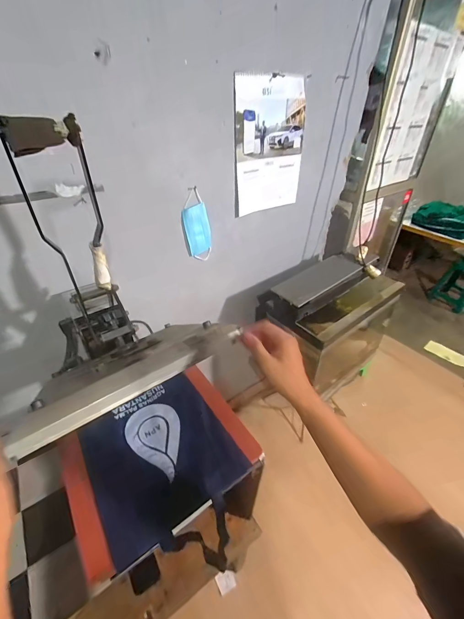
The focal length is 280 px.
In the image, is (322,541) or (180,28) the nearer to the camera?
(180,28)

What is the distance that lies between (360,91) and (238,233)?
0.841 metres

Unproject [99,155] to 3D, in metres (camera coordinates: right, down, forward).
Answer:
(-0.349, -0.407, 0.733)

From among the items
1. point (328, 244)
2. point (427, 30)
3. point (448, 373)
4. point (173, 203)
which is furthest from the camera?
point (448, 373)

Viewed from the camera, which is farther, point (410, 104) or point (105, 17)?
point (410, 104)

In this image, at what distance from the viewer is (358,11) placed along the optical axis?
0.976 m

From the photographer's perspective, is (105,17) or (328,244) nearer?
(105,17)

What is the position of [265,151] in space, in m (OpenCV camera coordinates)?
(0.123, -0.575, 1.012)

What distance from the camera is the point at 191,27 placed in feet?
2.315

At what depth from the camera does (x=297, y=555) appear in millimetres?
1256

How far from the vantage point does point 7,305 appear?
752 mm

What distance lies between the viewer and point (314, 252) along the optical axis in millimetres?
1538

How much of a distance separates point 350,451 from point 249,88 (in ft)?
3.418

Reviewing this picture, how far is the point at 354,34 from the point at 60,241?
1.250 meters

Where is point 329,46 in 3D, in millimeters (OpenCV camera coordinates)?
(369, -992, 1048)

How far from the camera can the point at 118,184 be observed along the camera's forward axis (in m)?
0.790

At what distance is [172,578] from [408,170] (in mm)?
2171

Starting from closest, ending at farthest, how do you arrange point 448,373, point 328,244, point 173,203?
point 173,203, point 328,244, point 448,373

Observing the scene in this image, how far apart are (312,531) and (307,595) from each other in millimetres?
220

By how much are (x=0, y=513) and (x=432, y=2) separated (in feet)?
7.075

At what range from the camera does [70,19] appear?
1.907 feet

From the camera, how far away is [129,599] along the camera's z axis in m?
0.877

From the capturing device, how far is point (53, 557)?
1.977 ft
